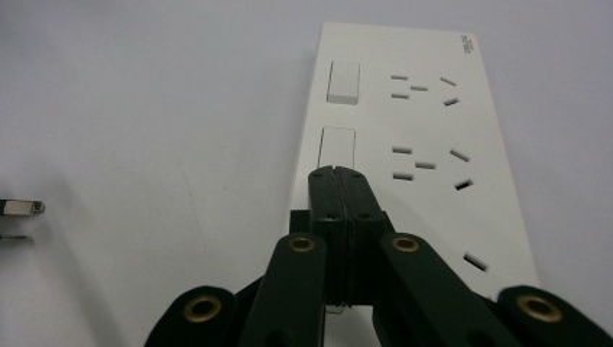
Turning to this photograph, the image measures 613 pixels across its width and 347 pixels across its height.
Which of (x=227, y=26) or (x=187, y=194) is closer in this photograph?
(x=187, y=194)

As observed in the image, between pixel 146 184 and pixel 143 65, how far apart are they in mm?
89

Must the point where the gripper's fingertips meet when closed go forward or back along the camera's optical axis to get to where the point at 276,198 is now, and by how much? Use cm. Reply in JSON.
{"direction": "forward", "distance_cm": 3.1}

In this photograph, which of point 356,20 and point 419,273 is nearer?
point 419,273

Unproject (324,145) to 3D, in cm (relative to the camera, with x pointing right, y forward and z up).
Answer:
(0.8, 12.9, 1.1)

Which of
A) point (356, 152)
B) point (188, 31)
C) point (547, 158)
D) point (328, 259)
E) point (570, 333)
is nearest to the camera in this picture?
point (570, 333)

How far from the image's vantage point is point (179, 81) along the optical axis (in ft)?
0.61

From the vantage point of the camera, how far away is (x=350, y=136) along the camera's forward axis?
0.432 ft

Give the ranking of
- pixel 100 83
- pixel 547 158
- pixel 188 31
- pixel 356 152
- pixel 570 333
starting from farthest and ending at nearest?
pixel 188 31 > pixel 100 83 > pixel 547 158 > pixel 356 152 > pixel 570 333

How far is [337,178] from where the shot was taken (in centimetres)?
9.6

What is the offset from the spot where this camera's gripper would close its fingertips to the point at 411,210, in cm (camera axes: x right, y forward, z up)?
(2.9, 0.1, -0.7)

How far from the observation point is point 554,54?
19.9 centimetres

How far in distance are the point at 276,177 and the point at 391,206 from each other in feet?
0.19

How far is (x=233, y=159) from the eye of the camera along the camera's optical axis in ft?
0.51

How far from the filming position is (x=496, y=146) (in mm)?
129

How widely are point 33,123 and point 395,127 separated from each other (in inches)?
7.42

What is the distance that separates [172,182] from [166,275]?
0.143ft

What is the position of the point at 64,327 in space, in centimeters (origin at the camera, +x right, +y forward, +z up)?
(-8.9, 11.6, -5.7)

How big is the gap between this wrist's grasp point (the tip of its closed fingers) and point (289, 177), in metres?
0.04

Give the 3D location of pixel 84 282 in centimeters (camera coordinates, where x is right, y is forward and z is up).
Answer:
(-8.8, 12.4, -4.4)

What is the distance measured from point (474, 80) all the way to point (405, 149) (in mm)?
57

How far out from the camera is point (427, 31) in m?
0.17

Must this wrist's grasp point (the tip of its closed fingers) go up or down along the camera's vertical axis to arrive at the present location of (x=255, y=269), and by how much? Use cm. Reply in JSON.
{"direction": "down", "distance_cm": 3.2}

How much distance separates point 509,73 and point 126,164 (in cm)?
22.2

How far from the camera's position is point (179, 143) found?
0.16 meters

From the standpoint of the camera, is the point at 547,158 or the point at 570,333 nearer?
the point at 570,333

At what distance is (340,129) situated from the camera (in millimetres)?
134
